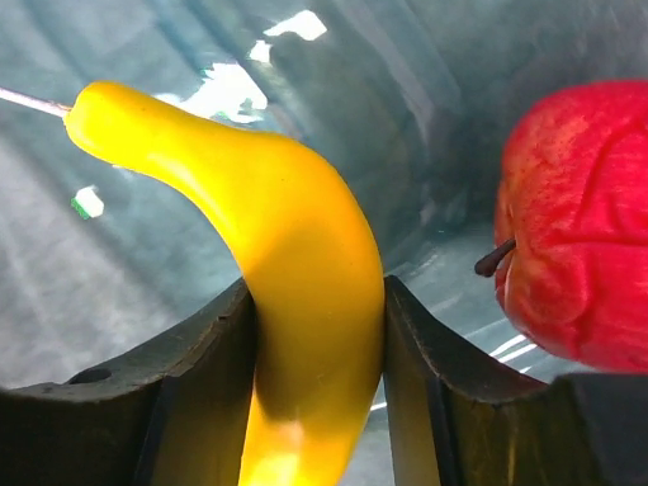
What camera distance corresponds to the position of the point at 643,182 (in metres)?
0.084

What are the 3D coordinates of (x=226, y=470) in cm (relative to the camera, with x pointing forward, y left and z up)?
(10.1, 2.0, -4.5)

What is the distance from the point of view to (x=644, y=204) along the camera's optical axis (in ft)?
0.274

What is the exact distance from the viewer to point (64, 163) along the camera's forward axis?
188 mm

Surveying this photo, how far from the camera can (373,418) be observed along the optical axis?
209mm

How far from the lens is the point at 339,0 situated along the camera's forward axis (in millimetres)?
138

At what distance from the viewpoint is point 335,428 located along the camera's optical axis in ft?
0.401

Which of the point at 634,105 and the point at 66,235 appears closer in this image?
the point at 634,105

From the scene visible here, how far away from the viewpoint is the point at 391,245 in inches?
6.65

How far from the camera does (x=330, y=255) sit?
10.8cm

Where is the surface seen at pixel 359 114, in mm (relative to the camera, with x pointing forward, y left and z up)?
(152, -11, 39)

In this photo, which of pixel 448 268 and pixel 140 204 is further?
pixel 140 204

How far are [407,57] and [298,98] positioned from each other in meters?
0.036

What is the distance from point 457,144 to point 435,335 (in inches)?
2.86

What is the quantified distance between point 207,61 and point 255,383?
0.099 m

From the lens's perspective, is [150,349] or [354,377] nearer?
[150,349]

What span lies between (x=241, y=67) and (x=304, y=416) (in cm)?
10.4

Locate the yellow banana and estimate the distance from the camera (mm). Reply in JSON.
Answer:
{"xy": [291, 231], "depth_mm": 105}

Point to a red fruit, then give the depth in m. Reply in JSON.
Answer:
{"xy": [619, 231], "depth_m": 0.085}
